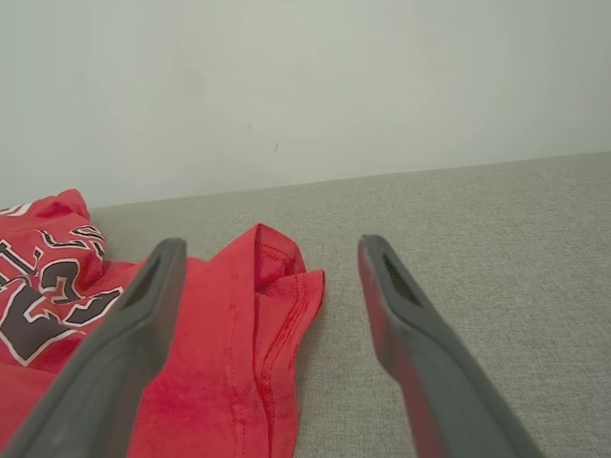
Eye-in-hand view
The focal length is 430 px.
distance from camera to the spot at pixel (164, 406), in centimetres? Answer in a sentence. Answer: The spot at pixel (164, 406) is at a depth of 22.1 cm.
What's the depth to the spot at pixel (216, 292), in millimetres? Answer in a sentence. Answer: In camera coordinates, the spot at pixel (216, 292) has a depth of 247 mm.
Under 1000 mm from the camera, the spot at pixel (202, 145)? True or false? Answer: True.
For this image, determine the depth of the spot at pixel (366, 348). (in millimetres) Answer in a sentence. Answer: The camera sees the spot at pixel (366, 348) at a depth of 243 mm.
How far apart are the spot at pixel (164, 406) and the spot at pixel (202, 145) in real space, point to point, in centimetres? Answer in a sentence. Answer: The distance of the spot at pixel (164, 406) from the spot at pixel (202, 145) is about 47.9 cm.
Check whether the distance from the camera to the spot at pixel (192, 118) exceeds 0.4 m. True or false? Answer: True.
